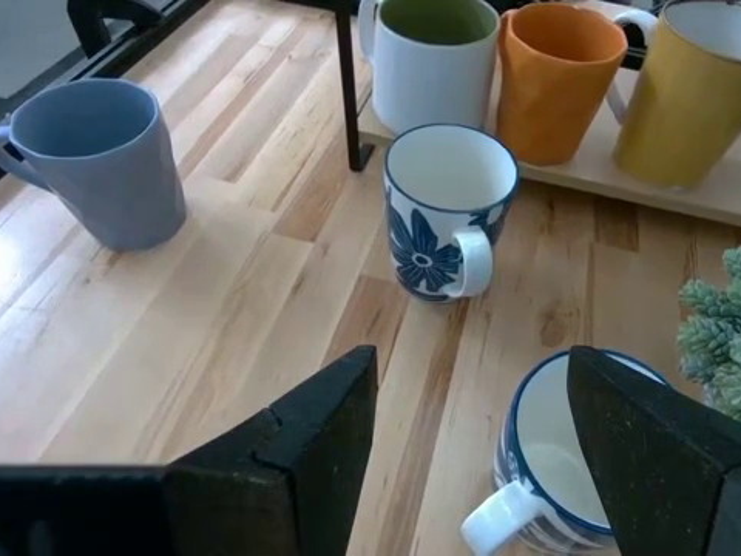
1. so is the yellow mug @ 700,108 left of the tool tip or what
Return a boolean.
False
2. find the forward offset of the blue-grey coffee mug @ 85,132 from the fingertips along the gripper's axis
Use cm. Roughly is fine. Number only.
28
3. offset fingertips→the white mug @ 416,48, gripper frame, all three axes
Use cm. Roughly is fine.
2 to the left; 9 up; 29 forward
4. In the gripper's own coordinates, how far up or down is the blue-grey coffee mug @ 85,132 from its approach axis in cm? Roughly is fine.
4 up
5. Find the left/right offset of the blue-grey coffee mug @ 85,132 relative to the tips of the gripper. Use cm. Roughly is fine.
26 to the left
6. What's the depth to the yellow mug @ 700,108 in cm? Roughly is fine. Number only.
34
